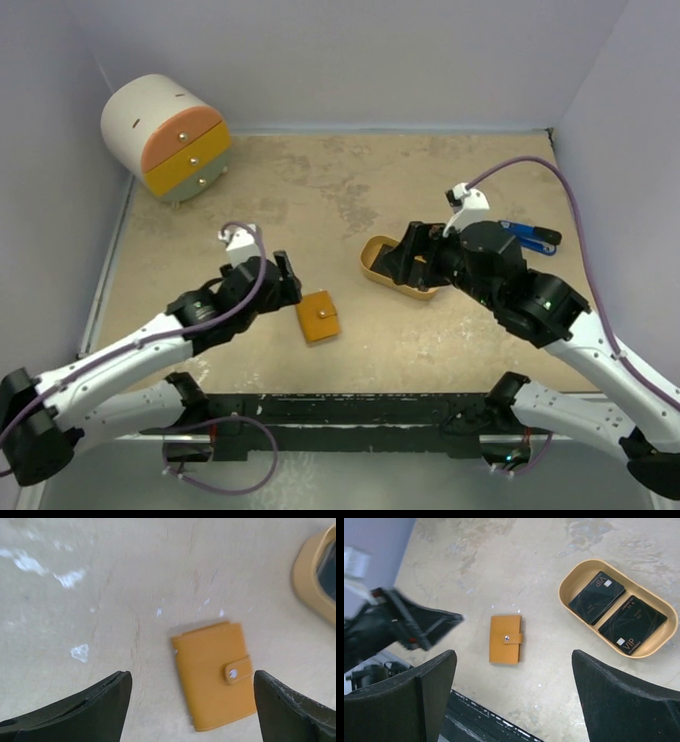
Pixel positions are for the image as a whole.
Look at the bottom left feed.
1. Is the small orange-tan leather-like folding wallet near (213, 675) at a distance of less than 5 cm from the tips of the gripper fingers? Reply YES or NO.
NO.
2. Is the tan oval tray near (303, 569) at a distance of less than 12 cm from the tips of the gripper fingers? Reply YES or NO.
NO.
